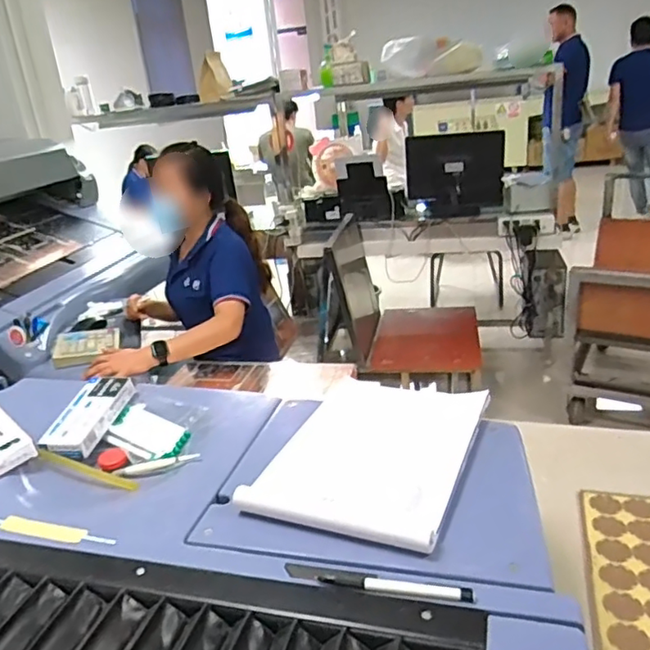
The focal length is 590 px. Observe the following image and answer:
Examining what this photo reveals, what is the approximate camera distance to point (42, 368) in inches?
60.20

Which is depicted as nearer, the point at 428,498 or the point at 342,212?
the point at 428,498

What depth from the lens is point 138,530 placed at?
0.636 metres

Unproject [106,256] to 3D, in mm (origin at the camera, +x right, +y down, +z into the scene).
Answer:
(-783, -244, 2117)

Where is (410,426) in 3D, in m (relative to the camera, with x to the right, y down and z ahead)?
(0.107, 0.127, 0.739)

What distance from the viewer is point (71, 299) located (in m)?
1.795

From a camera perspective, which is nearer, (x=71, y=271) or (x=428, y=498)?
(x=428, y=498)

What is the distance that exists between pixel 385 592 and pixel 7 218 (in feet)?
6.839

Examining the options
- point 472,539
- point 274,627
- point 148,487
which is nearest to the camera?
point 274,627

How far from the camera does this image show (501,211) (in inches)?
102.68

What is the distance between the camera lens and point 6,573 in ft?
1.959

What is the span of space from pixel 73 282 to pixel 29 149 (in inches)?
25.42

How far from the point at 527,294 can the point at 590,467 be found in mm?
1756

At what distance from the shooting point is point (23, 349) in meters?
1.521

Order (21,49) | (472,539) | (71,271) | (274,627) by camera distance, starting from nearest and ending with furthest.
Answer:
1. (274,627)
2. (472,539)
3. (71,271)
4. (21,49)

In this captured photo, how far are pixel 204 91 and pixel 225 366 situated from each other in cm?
169.4

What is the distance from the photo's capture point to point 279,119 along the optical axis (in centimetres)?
256.1

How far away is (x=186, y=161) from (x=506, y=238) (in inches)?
58.56

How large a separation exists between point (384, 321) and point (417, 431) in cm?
206.5

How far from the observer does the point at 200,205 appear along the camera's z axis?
5.525ft

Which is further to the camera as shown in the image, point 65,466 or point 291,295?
point 291,295

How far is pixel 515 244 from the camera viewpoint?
8.364 feet

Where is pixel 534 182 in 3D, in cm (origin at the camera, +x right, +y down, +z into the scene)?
(86.8, -59.1, 244.8)
